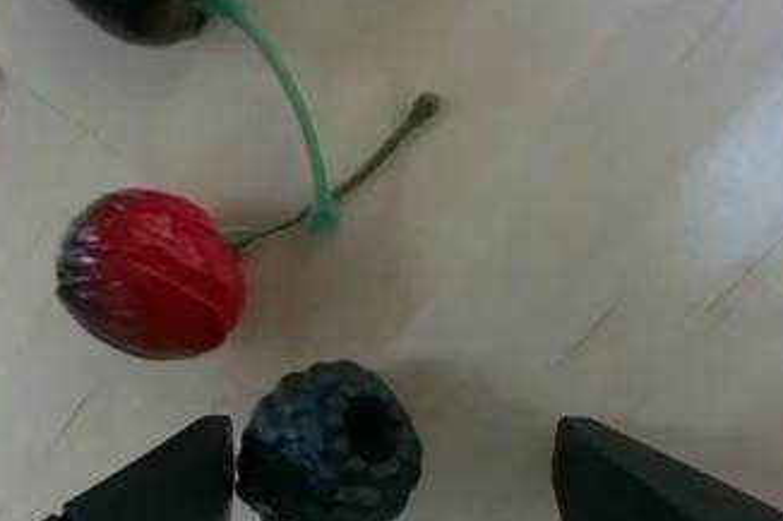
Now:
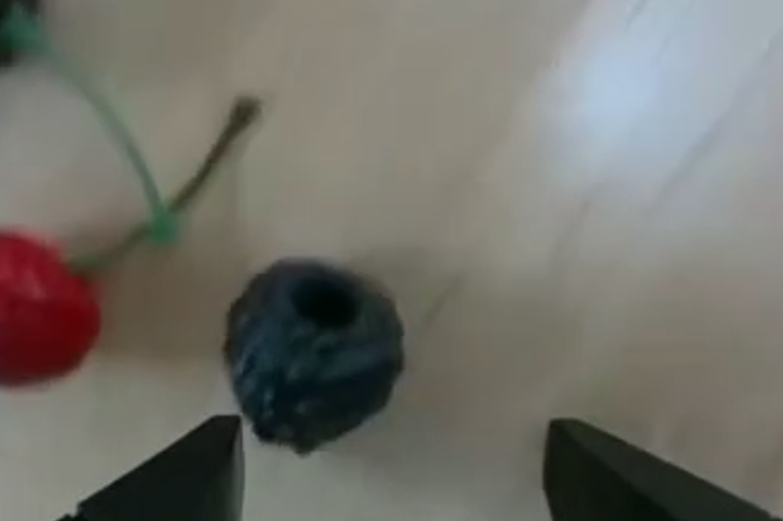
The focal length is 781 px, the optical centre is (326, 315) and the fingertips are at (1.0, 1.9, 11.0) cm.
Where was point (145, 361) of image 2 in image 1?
[281, 354]
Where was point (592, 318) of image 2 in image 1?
[748, 368]
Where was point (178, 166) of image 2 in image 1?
[349, 153]
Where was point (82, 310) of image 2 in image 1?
[233, 284]
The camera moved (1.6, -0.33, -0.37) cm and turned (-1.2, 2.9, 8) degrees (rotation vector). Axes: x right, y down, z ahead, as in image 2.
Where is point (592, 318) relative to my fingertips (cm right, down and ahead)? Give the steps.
Same point in image 1: (748, 368)
Lens distortion: small
With the camera's turn undone = (748, 368) rotated by (1.2, -2.9, -8) degrees = (700, 296)
Parallax in x = 700 - 592 = 108 px
Pixels from centre = 700 - 326 = 374 px
Depth = (focal length × move right - pixels from centre × move ahead) / parallax = (781 × 1.6 - 374 × (-0.37)) / 108 = (1249.6 - (-138.38)) / 108 = 1387.98 / 108 = 12.9 cm
Right of the camera = (x - centre x) × depth / focal length = (592 - 326) × 12.9 / 781 = 4.4 cm
Down from the camera = (y - centre y) × depth / focal length = (318 - 315) × 12.9 / 781 = 0.0 cm
From the fingertips = (right, down, depth) - fingertips = (4.4, 0.0, 12.9) - (1.0, 1.9, 11.0) = (3.4, -1.9, 1.9) cm
Between the fingers? no
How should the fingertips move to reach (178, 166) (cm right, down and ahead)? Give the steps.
Same point in image 1: (349, 153)
Lens distortion: small
With the camera's turn undone = (349, 153) rotated by (1.2, -2.9, -8) degrees = (286, 137)
Parallax in x = 286 - 178 = 108 px
Pixels from centre = 286 - 326 = -40 px
Depth = (focal length × move right - pixels from centre × move ahead) / parallax = (781 × 1.6 - (-40) × (-0.37)) / 108 = (1249.6 - 14.8) / 108 = 1234.8 / 108 = 11.4 cm
Right of the camera = (x - centre x) × depth / focal length = (178 - 326) × 11.4 / 781 = -2.2 cm
Down from the camera = (y - centre y) × depth / focal length = (166 - 315) × 11.4 / 781 = -2.2 cm
From the fingertips = (right, down, depth) - fingertips = (-2.2, -2.2, 11.4) - (1.0, 1.9, 11.0) = (-3.2, -4.1, 0.4) cm
Between the fingers? no
